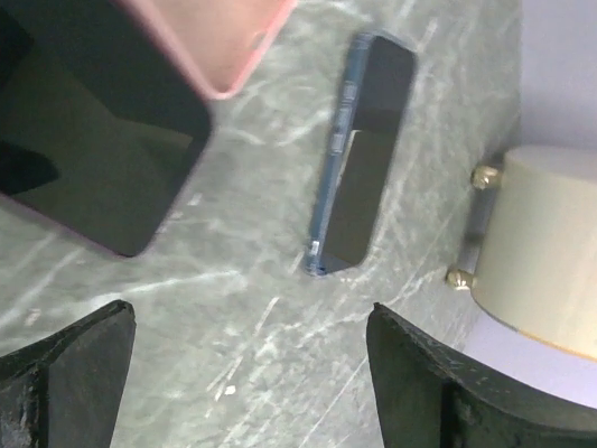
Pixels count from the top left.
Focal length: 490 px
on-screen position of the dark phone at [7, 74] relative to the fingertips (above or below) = above
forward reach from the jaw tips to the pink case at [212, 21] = 10.6 centimeters
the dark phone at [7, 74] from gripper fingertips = 9.7 centimeters
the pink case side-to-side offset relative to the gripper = left 1.7 centimeters
